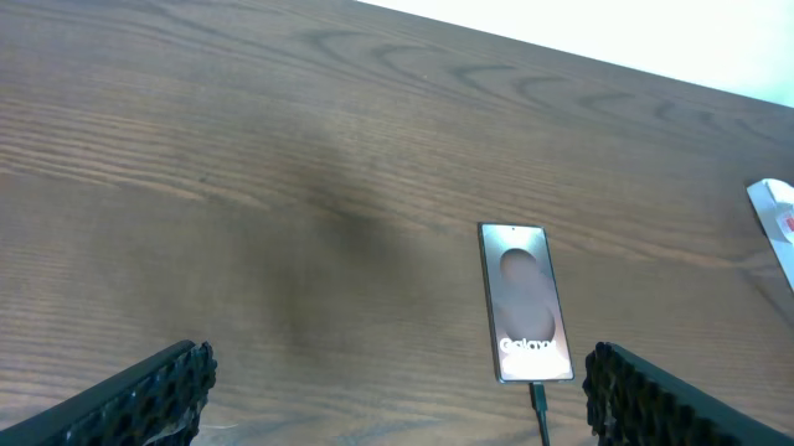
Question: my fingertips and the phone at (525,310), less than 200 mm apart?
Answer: No.

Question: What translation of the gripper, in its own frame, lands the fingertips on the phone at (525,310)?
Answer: 125 mm to the right, then 182 mm down, then 252 mm forward.

